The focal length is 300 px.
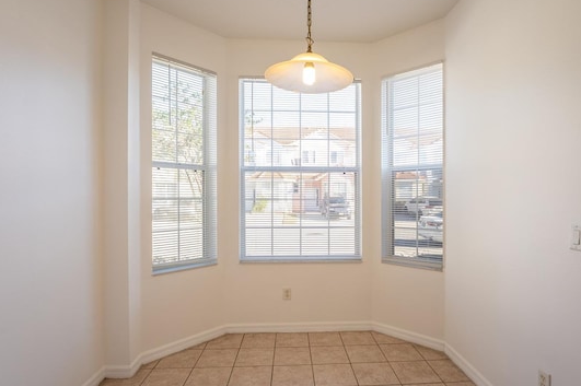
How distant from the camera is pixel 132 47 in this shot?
2.28 m

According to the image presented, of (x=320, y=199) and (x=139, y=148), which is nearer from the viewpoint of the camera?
(x=139, y=148)

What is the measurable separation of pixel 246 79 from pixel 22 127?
174cm

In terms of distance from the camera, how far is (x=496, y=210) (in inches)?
70.5

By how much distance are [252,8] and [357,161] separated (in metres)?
1.55

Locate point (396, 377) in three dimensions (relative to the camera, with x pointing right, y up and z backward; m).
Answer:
(0.76, -1.31, -2.06)

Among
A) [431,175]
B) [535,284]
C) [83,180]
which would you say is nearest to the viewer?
[535,284]

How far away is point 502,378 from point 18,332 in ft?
8.69

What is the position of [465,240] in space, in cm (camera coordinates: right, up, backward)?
(128, -34, -210)

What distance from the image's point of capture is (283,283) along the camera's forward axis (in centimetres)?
283

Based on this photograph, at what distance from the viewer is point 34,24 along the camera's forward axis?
66.2 inches

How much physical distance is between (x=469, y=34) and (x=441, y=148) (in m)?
0.82

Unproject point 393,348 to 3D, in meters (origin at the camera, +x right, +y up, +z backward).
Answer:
(0.88, -1.32, -2.46)

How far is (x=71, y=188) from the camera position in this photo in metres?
1.91

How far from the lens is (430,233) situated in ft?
8.11

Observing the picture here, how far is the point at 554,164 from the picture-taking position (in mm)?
1370

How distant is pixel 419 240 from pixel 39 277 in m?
2.60

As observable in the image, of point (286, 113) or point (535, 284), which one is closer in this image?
point (535, 284)

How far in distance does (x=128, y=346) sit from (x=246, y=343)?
91 centimetres

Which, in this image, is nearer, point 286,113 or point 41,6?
point 41,6

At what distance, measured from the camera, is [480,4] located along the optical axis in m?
1.95

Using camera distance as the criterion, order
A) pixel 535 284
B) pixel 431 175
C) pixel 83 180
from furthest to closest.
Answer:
pixel 431 175 > pixel 83 180 > pixel 535 284

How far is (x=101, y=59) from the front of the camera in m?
2.20
